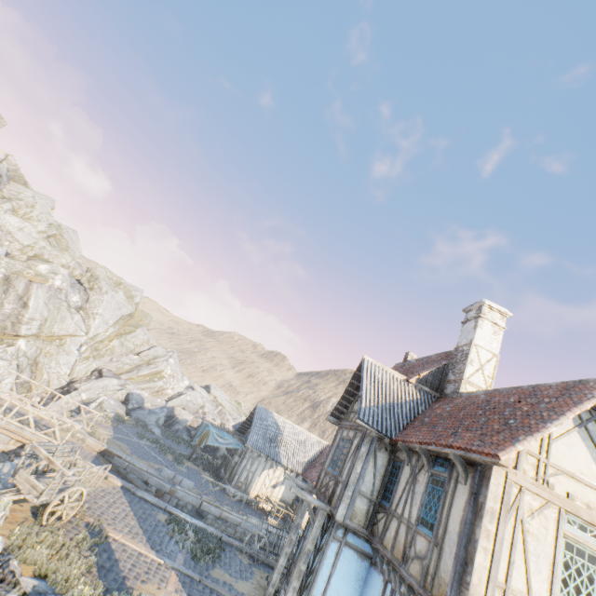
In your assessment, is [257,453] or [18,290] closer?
[257,453]

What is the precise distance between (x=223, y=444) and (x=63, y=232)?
105 ft

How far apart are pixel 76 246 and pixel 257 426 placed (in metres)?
32.0

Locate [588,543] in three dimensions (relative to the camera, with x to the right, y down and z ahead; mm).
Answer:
(6012, 5085, 6176)

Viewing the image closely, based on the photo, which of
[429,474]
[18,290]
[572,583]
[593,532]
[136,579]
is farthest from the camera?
[18,290]

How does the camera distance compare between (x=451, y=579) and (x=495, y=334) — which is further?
(x=495, y=334)

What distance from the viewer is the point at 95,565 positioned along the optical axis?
8.25m

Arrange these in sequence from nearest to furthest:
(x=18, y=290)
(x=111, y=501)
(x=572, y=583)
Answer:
(x=572, y=583)
(x=111, y=501)
(x=18, y=290)

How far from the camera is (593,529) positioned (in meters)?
6.32

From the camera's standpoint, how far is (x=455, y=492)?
702 cm

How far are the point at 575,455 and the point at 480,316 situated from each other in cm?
761

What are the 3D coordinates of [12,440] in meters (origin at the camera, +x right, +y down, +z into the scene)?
(-13.03, 6.48, 13.60)

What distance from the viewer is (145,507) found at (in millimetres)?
13367

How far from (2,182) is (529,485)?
144ft

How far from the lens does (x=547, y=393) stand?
7930 mm

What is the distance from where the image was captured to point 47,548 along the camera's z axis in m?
8.20

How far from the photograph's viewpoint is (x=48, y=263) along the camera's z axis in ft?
102

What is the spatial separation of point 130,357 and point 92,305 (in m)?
7.22

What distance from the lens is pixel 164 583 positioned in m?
9.34

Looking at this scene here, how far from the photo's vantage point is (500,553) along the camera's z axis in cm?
589

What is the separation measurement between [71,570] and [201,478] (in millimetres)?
15543

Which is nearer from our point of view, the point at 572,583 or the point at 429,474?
the point at 572,583

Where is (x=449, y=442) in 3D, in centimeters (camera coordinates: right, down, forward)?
(381, 364, 750)
